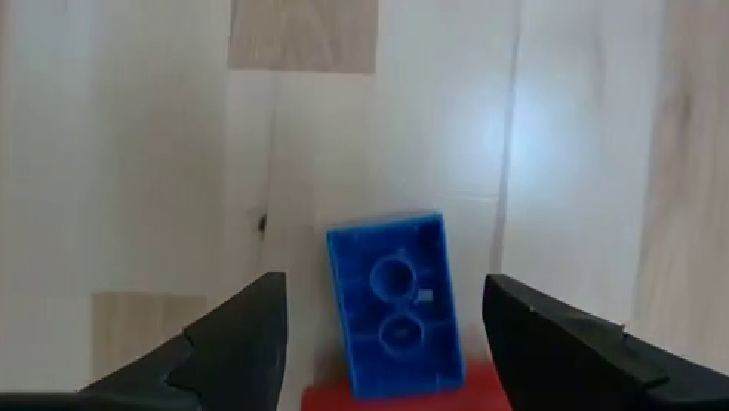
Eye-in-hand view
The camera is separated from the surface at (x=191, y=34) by 15.2 cm.
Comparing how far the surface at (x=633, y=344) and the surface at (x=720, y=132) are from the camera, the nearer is the surface at (x=633, y=344).
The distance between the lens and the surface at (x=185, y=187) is 15.5 cm.
